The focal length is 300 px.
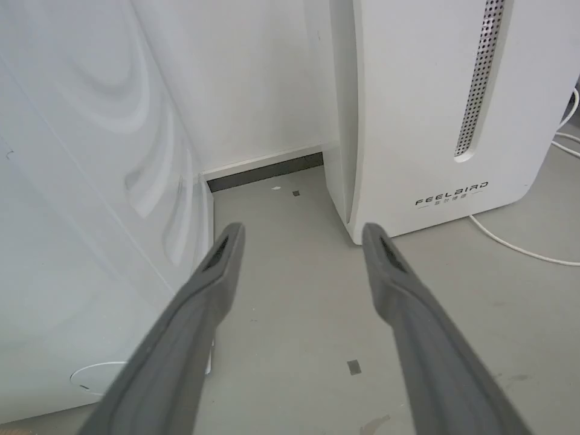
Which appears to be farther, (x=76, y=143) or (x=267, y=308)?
(x=267, y=308)

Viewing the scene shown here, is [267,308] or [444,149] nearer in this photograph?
[444,149]

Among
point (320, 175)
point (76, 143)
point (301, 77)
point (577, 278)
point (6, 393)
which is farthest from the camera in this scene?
point (320, 175)

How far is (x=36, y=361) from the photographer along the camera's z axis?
347 mm

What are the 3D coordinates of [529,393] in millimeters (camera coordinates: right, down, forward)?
(325, 239, 382)

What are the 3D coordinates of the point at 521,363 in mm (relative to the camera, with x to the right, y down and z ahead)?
(333, 211, 409)

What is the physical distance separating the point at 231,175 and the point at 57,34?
0.557 metres

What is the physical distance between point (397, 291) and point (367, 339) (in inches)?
17.50

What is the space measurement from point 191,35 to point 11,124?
50.4 centimetres

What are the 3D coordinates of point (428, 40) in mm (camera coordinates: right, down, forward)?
(162, -208, 336)

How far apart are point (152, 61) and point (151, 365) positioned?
674 mm

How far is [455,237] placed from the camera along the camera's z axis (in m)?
0.584

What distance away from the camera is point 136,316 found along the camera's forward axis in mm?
327

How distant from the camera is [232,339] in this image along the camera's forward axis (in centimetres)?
51.7

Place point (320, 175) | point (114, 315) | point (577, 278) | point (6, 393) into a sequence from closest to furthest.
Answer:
point (114, 315)
point (6, 393)
point (577, 278)
point (320, 175)

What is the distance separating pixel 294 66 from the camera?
26.17 inches

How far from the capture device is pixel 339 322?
19.97 inches

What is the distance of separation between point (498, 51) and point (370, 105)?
173mm

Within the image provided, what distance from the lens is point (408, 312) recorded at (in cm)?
7.7

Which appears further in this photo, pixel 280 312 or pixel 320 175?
pixel 320 175

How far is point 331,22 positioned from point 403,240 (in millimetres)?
420

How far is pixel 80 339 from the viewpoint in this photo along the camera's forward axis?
336 mm

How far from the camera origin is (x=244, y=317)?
54.5 cm
